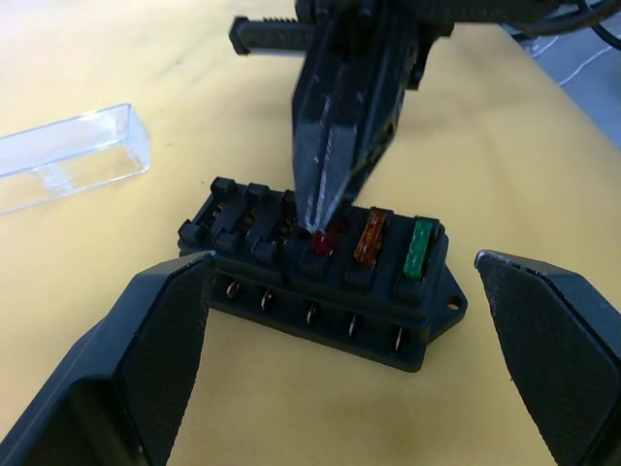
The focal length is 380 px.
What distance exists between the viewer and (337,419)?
0.12 m

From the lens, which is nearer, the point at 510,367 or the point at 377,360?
the point at 510,367

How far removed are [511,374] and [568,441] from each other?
2.1 centimetres

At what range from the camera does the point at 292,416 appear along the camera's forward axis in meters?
0.12

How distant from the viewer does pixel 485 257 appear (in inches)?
3.80

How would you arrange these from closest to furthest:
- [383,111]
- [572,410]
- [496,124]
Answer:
[572,410] < [383,111] < [496,124]

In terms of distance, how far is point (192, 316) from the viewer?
84 mm

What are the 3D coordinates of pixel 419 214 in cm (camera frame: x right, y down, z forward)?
(5.0, -0.6, 16.5)

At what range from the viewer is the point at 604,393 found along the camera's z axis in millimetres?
58

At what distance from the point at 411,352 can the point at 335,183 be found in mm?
63

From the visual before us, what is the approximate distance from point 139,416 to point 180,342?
18 mm

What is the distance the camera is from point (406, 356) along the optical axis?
0.406 ft

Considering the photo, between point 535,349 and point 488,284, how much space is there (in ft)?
0.07

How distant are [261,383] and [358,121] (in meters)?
0.09

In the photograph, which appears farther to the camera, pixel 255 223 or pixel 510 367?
pixel 255 223

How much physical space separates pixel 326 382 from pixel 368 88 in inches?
3.70

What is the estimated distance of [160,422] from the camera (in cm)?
6.8

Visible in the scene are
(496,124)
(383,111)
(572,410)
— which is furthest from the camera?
(496,124)

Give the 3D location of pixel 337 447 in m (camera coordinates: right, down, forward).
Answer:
(0.010, 0.066, 0.112)

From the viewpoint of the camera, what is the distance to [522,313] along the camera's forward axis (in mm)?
81

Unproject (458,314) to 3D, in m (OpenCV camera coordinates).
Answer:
(0.054, 0.030, 0.132)

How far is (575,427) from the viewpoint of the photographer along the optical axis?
0.210 ft

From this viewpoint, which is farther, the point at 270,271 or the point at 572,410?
the point at 270,271
